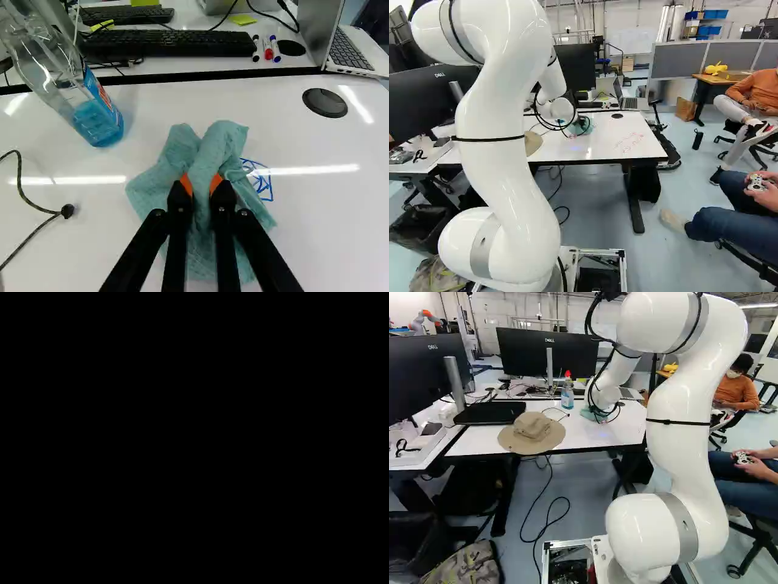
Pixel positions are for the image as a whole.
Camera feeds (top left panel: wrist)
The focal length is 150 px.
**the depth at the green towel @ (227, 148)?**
about 17.3 cm

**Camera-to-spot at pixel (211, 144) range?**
about 15.9 cm

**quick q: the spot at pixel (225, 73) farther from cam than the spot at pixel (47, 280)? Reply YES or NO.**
YES

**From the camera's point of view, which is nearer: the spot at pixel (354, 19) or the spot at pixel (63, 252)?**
the spot at pixel (63, 252)

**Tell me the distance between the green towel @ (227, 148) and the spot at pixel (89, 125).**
about 19.3 cm

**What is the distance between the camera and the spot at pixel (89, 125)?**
about 20.3 cm

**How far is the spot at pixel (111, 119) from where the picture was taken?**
about 22.1 cm

